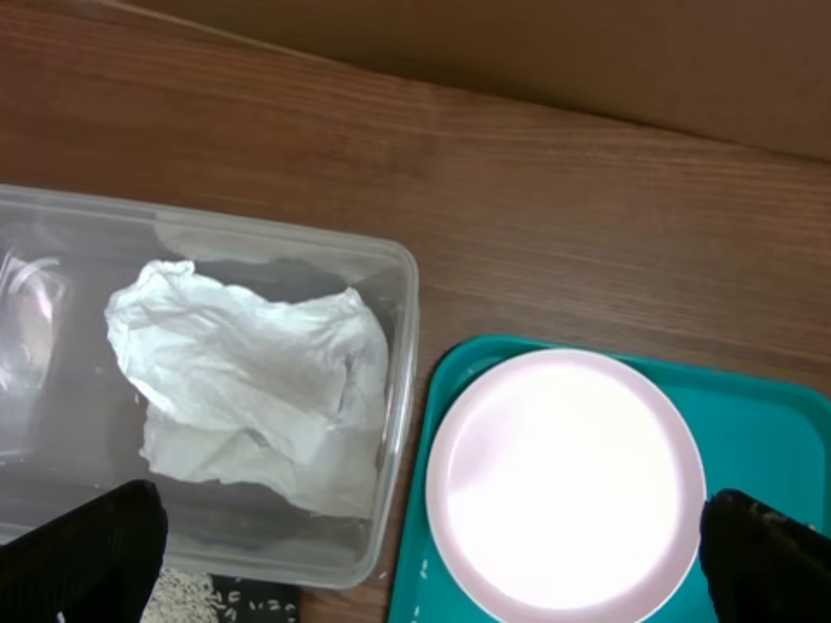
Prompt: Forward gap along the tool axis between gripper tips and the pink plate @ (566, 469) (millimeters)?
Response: 236

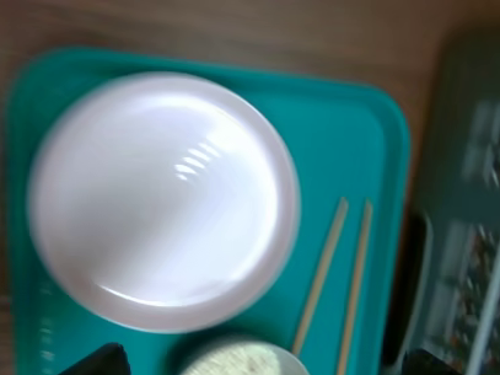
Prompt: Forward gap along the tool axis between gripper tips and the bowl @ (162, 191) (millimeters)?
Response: 212

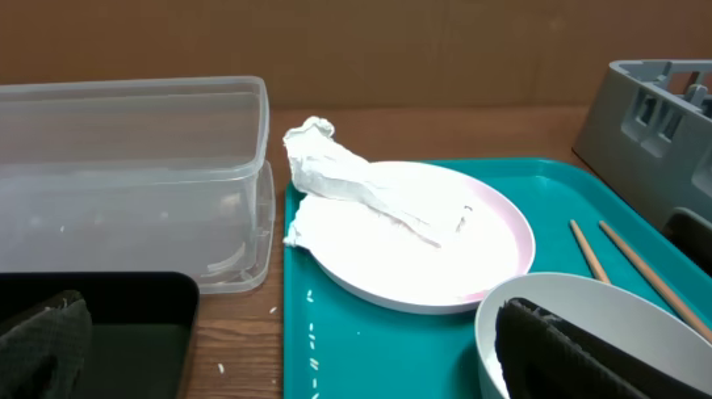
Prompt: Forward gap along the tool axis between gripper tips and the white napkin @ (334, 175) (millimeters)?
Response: 266

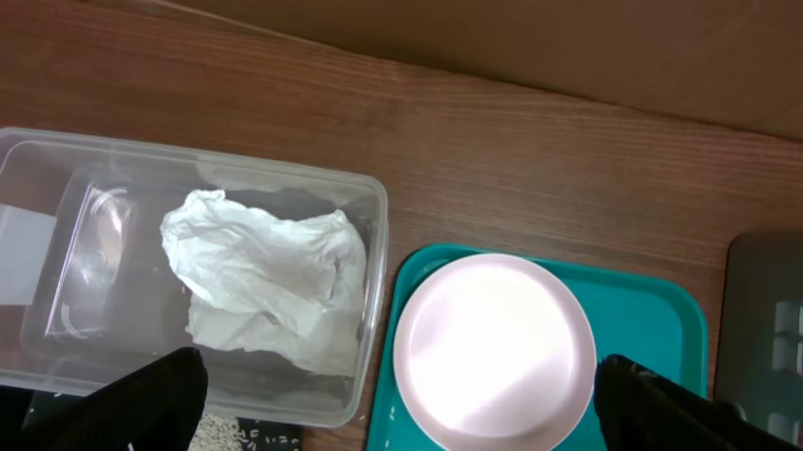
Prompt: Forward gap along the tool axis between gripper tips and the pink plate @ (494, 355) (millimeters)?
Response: 227

